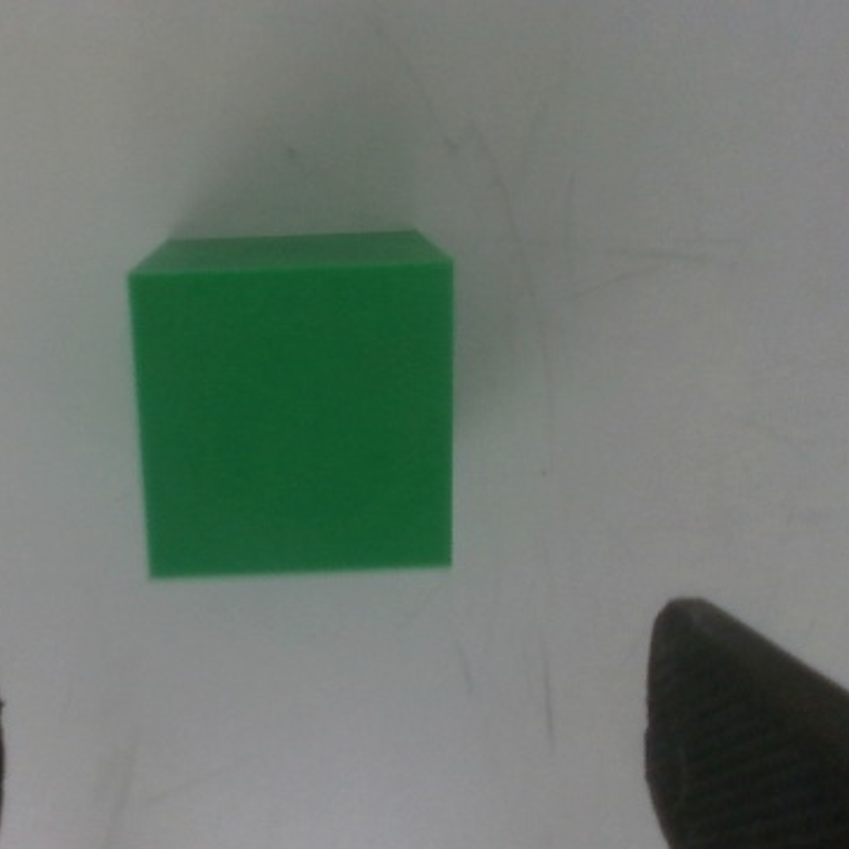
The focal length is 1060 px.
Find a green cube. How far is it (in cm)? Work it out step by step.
Location: (293, 326)
Edge pixels: (139, 409), (451, 397)
Size in pixels = sqrt((451 - 139)^2 + (409 - 397)^2) = 312 px
True size ≈ 4.7 cm
Depth = focal length * true size / size in pixels = 1060 * 4.7 / 312 = 16.0 cm
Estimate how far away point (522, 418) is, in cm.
21.3
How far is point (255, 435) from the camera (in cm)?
16.1
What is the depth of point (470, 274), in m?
0.21
